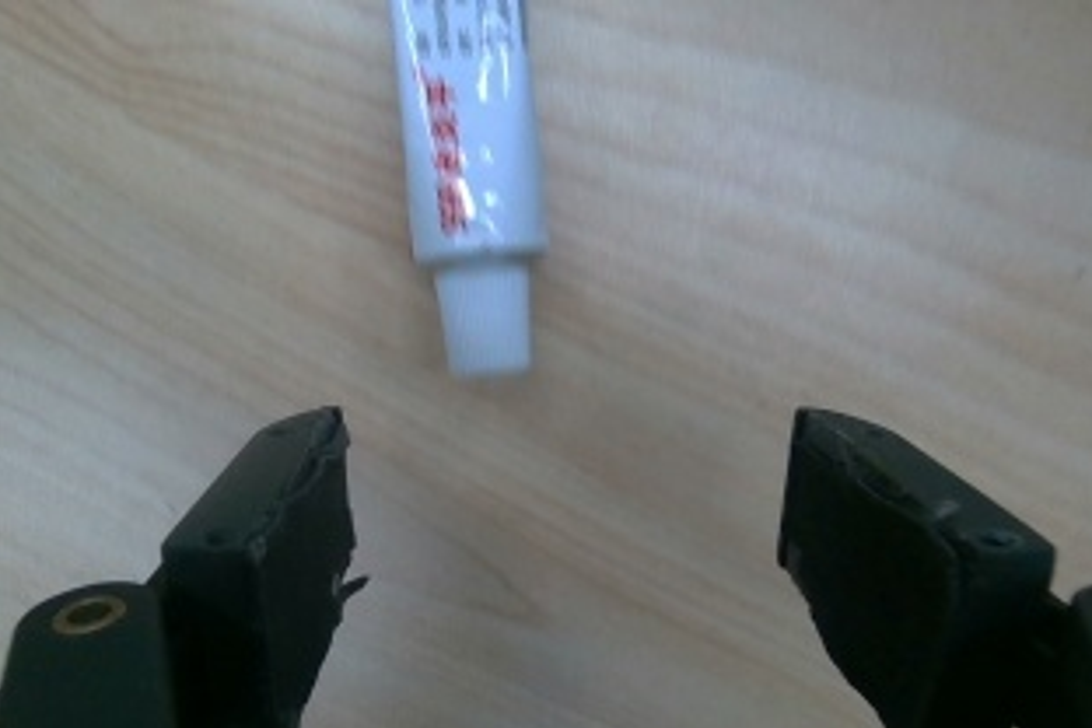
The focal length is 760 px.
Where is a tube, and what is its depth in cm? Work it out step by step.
Pixel: (474, 173)
Edge pixels: (406, 191), (542, 179)
Span in the image = √((542 − 406)² + (191 − 179)²) = 137 px
Actual span ≈ 2.0 cm
Distance = focal length × actual span / span in the image = 760 × 2.0 / 137 = 11.1 cm
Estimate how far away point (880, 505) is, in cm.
7.7
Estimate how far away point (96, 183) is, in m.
0.127
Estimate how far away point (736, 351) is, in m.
0.134
